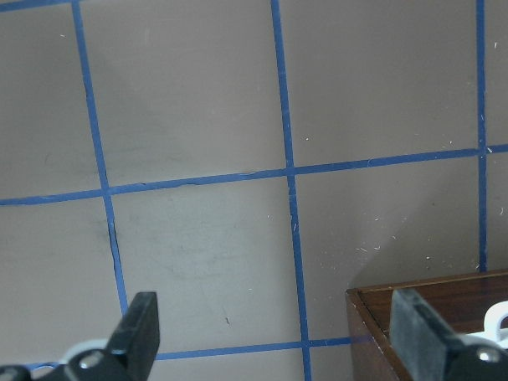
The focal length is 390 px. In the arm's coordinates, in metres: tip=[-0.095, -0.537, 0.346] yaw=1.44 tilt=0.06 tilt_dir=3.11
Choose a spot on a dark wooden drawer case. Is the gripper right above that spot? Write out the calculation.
Dark wooden drawer case: at (462, 297)
Where the gripper would land: (263, 191)
Offset right in the image ≈ 0.224 m
Offset up in the image ≈ -0.117 m
Image right, in the arm's axes = (cos(yaw), sin(yaw)) = (cos(1.44), sin(1.44)) = (0.130, 0.991)
Image up, in the arm's axes = (-sin(yaw), cos(yaw)) = (-0.991, 0.130)
Move = offset right × image right + offset up × image up = 0.224 × (0.130, 0.991) + (-0.117) × (-0.991, 0.130) = (0.145, 0.207) m
New position = tip + move = (-0.095, -0.537) + (0.145, 0.207) = (0.050, -0.330) m
Distance to move = √(0.145² + 0.207²) = 0.253 m
Lined up (within 0.02 m)? 0.253 ≥ 0.02, so no
